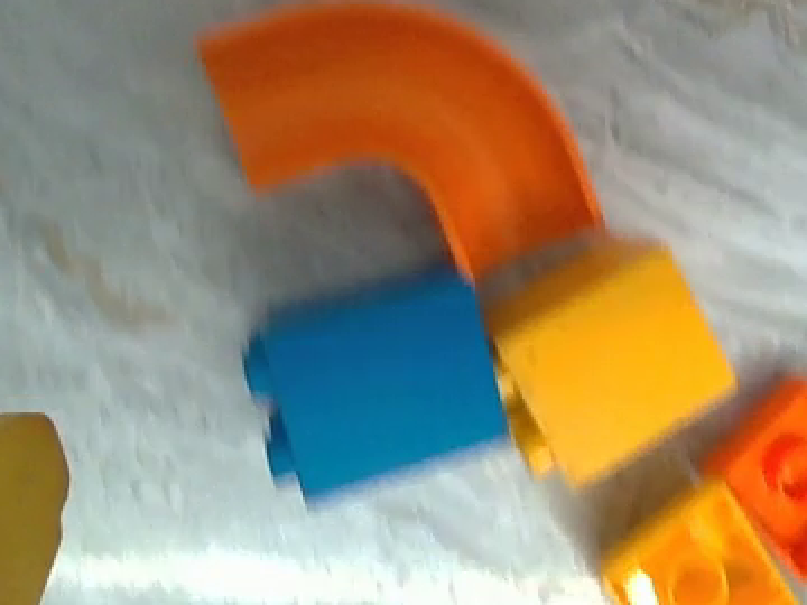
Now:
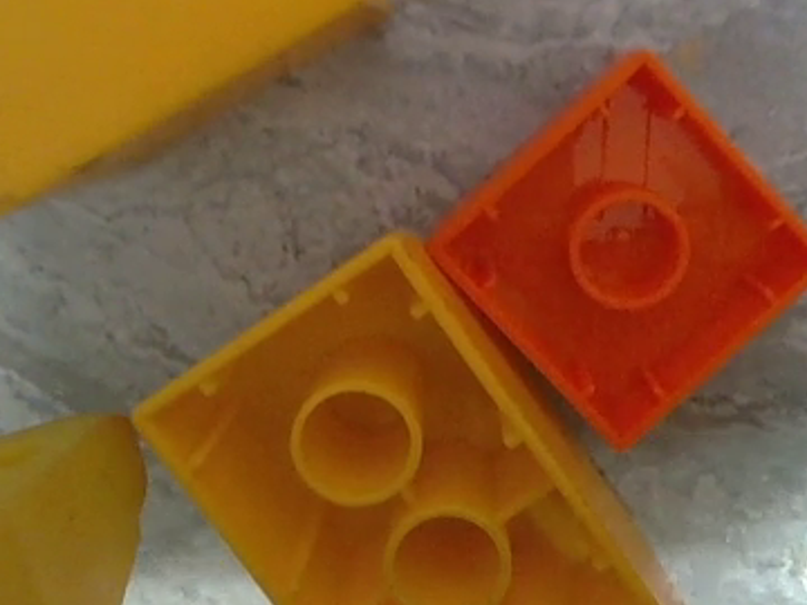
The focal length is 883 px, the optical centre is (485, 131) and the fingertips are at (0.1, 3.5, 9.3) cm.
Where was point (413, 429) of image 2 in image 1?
[724, 585]
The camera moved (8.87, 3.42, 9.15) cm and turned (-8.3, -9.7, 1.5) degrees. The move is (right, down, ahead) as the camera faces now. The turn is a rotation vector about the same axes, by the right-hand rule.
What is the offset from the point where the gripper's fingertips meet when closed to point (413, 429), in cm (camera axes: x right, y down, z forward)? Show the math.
Match in image 1: (724, 585)
Lens distortion: small
With the camera's turn undone = (724, 585) rotated by (8.3, 9.7, -1.5) degrees = (884, 447)
Disparity in x = 884 - 413 = 471 px
Pixels from centre = 884 - 485 = 399 px
Depth = (focal length × move right - pixels from centre × move ahead) / disparity = (883 × 8.87 - 399 × 9.15) / 471 = (7832.21 - 3650.85) / 471 = 4181.36 / 471 = 8.9 cm
Right of the camera = (x - centre x) × depth / focal length = (413 - 485) × 8.9 / 883 = -0.7 cm
Down from the camera = (y - centre y) × depth / focal length = (429 - 131) × 8.9 / 883 = 3.0 cm
From the fingertips = (right, down, depth) - fingertips = (-0.7, 3.0, 8.9) - (0.1, 3.5, 9.3) = (-0.8, -0.5, -0.4) cm
Would closing now pinch that exact spot? yes
